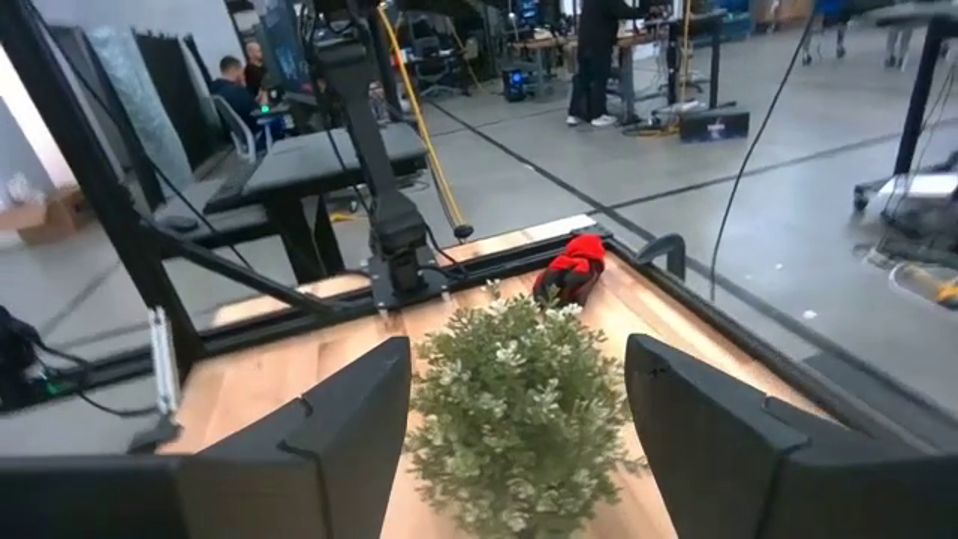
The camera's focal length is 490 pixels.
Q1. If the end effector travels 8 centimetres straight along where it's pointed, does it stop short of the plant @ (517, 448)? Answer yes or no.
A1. Yes

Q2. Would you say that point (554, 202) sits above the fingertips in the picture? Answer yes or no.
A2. Yes

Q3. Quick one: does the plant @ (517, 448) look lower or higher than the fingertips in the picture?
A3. Lower

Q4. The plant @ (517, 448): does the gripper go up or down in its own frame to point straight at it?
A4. Down

